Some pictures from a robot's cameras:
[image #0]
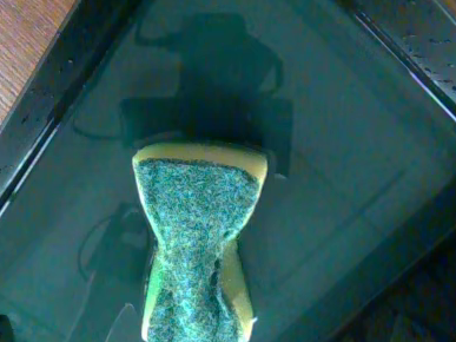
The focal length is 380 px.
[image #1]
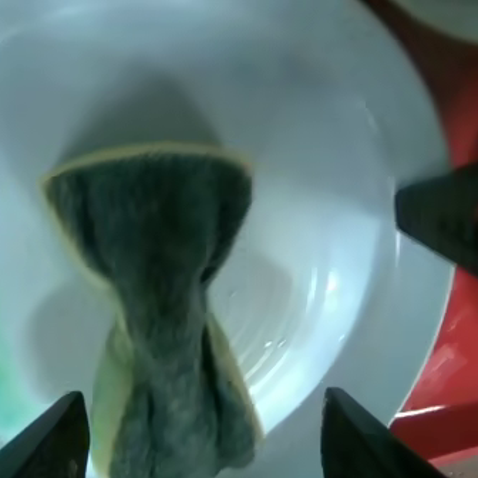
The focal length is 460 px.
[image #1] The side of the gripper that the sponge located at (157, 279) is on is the left.
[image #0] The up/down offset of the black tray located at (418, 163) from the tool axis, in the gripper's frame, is 1.1 cm up.
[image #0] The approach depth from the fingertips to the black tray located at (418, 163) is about 9.2 cm.
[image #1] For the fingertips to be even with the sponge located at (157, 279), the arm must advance 3.0 cm.
